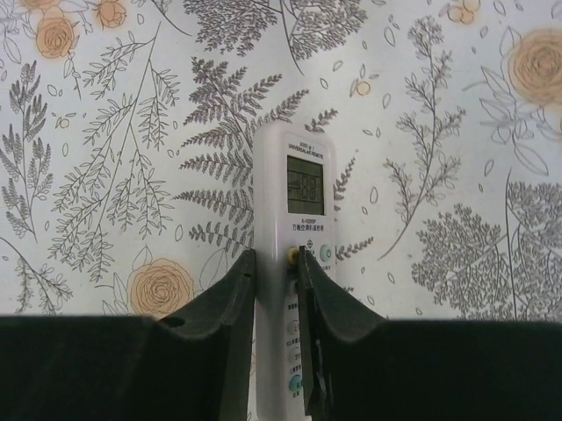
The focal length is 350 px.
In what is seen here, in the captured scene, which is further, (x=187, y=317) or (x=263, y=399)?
(x=263, y=399)

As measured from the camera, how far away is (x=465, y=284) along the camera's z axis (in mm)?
172

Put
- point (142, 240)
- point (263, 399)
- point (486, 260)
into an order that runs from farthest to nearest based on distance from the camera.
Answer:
point (142, 240) → point (486, 260) → point (263, 399)

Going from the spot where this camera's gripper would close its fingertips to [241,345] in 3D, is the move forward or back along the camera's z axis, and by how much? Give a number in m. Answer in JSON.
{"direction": "back", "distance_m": 0.065}

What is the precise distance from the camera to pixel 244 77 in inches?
7.68

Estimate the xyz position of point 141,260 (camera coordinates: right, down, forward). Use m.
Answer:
(-0.079, 0.027, 0.196)

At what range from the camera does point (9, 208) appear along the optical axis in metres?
0.210

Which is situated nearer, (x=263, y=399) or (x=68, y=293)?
(x=263, y=399)

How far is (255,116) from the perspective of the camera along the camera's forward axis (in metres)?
0.192

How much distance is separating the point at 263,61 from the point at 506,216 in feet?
0.499

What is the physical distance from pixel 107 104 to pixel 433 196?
19.3cm

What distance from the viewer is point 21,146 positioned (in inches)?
8.32

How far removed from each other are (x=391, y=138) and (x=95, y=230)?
175mm

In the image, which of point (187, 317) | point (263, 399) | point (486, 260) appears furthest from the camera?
point (486, 260)

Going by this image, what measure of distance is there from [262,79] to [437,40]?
0.096 meters

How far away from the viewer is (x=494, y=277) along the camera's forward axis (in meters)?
0.170

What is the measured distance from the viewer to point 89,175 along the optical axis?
0.669 ft

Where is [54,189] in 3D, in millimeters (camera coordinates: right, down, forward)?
(-137, -15, 206)

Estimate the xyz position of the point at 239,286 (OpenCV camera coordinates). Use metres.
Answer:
(-0.012, 0.021, 0.102)

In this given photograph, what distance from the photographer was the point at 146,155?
0.200m

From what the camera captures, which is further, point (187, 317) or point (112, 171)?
point (112, 171)

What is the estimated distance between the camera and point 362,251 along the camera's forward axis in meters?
0.180

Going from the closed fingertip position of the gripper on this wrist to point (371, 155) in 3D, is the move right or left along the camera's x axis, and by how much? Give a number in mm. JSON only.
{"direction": "right", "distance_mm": 49}

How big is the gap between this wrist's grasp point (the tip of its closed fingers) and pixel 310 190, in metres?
0.035

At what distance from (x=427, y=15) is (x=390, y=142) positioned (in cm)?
7.2

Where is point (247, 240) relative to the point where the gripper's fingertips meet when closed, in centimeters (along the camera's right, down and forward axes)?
(-1.7, -0.5, 3.9)

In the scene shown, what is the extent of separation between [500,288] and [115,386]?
0.187 m
